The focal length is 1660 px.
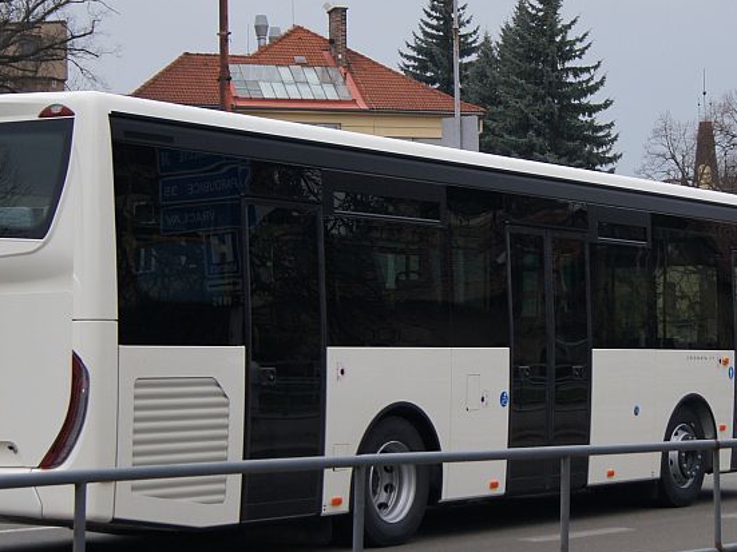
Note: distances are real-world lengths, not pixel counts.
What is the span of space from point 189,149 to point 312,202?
1.40m

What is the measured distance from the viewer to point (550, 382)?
48.0 ft

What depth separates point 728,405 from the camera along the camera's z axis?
57.7 feet

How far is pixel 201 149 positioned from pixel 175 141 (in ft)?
0.82

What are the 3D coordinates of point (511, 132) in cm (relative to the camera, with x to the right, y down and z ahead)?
(611, -611, 7112)

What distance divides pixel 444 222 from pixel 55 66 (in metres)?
37.7

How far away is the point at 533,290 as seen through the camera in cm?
1461

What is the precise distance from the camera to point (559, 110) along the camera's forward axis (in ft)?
234

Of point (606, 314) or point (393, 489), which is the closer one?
point (393, 489)

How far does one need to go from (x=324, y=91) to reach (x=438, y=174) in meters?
66.5

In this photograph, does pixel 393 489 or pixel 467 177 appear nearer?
pixel 393 489

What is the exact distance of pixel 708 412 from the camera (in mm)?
17267

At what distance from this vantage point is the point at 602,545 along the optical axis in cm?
913

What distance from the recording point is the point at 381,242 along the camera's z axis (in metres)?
12.8

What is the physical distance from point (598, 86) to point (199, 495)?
2570 inches

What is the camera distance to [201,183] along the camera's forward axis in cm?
1110

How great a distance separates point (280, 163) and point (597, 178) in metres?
4.83

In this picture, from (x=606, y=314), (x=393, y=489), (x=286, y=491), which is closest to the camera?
(x=286, y=491)

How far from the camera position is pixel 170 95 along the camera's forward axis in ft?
255

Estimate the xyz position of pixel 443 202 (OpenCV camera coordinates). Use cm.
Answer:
(61, -60, 1358)

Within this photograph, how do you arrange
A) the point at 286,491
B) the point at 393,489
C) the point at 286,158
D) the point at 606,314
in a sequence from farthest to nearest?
1. the point at 606,314
2. the point at 286,158
3. the point at 393,489
4. the point at 286,491

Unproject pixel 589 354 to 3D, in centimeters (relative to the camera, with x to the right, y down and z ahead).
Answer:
(201, 72, 1520)
